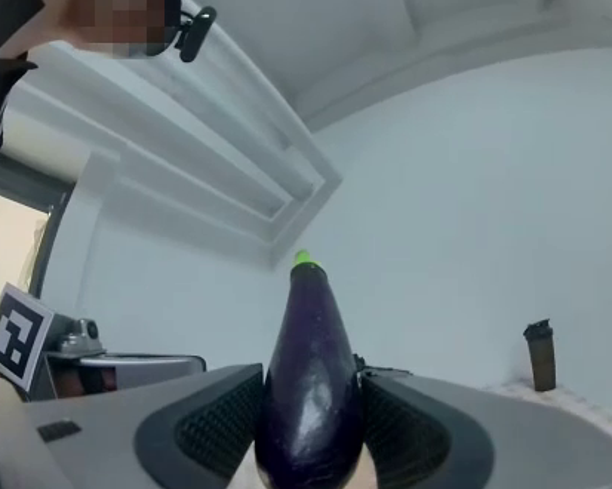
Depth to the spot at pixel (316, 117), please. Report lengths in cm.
166.7 cm
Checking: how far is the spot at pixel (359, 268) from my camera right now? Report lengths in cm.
105.7 cm
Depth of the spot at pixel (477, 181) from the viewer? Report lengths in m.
0.865 m
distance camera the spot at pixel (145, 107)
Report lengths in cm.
75.7 cm
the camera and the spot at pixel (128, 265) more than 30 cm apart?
yes
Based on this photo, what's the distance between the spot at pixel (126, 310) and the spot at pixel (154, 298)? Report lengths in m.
0.117 m
